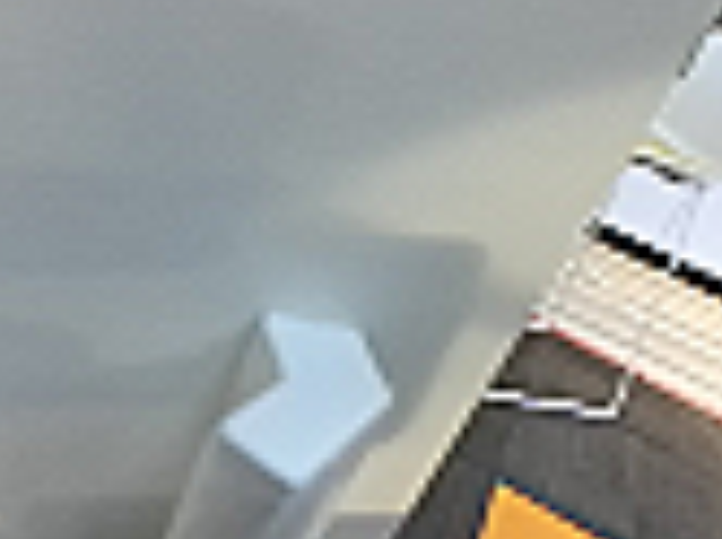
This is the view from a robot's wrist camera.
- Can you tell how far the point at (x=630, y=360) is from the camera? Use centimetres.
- 290.3 centimetres.
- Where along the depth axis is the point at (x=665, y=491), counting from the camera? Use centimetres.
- 229.8 centimetres.
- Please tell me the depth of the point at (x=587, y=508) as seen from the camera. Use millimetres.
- 2074 millimetres.
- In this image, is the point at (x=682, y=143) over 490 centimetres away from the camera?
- No.
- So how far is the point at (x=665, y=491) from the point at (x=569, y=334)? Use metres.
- 0.729 metres.
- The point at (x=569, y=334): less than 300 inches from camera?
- Yes.
